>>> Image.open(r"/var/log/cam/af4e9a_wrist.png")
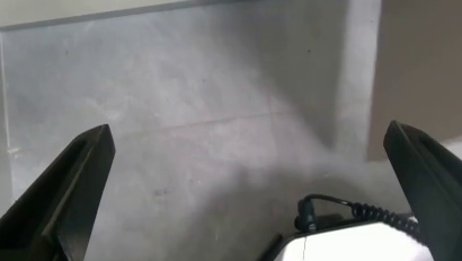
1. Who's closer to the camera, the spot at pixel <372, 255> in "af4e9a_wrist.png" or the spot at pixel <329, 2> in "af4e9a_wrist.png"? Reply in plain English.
Between the spot at pixel <372, 255> in "af4e9a_wrist.png" and the spot at pixel <329, 2> in "af4e9a_wrist.png", the one more in the foreground is the spot at pixel <372, 255> in "af4e9a_wrist.png".
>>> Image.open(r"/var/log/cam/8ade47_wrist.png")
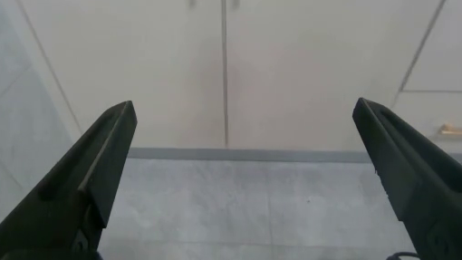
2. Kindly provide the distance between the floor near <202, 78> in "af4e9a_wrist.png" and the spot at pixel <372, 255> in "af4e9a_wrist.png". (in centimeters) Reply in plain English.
A straight line from the floor near <202, 78> in "af4e9a_wrist.png" to the spot at pixel <372, 255> in "af4e9a_wrist.png" would be 49.0 cm long.
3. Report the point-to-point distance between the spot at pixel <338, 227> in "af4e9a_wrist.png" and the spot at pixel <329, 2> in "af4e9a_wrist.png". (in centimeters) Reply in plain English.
Measured in 3D, the distance from the spot at pixel <338, 227> in "af4e9a_wrist.png" to the spot at pixel <329, 2> in "af4e9a_wrist.png" is 56.2 cm.
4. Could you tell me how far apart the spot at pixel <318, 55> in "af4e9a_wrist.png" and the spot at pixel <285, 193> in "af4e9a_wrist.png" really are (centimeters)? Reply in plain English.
The straight-line distance between the spot at pixel <318, 55> in "af4e9a_wrist.png" and the spot at pixel <285, 193> in "af4e9a_wrist.png" is 31.5 cm.
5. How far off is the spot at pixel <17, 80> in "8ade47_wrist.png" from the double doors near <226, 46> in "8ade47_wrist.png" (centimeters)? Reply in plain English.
Straight-line distance, the double doors near <226, 46> in "8ade47_wrist.png" to the spot at pixel <17, 80> in "8ade47_wrist.png": 45.0 cm.
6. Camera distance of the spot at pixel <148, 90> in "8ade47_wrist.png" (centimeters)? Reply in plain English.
The depth of the spot at pixel <148, 90> in "8ade47_wrist.png" is 69.2 cm.
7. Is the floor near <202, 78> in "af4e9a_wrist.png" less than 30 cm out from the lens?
no
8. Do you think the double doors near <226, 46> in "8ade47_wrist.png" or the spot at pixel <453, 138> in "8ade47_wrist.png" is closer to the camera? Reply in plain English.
Out of the double doors near <226, 46> in "8ade47_wrist.png" and the spot at pixel <453, 138> in "8ade47_wrist.png", closest to the camera is the double doors near <226, 46> in "8ade47_wrist.png".
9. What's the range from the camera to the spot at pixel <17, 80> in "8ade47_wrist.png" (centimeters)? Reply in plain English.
The spot at pixel <17, 80> in "8ade47_wrist.png" sits 60.8 cm from the camera.
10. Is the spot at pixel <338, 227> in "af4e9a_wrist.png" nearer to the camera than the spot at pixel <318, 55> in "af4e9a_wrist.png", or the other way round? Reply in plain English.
Of the spot at pixel <338, 227> in "af4e9a_wrist.png" and the spot at pixel <318, 55> in "af4e9a_wrist.png", the one nearer the lens is the spot at pixel <338, 227> in "af4e9a_wrist.png".
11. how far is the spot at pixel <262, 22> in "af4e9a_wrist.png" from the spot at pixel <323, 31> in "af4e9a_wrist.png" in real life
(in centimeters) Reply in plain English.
The estimated distance from the spot at pixel <262, 22> in "af4e9a_wrist.png" to the spot at pixel <323, 31> in "af4e9a_wrist.png" is 13.9 cm.
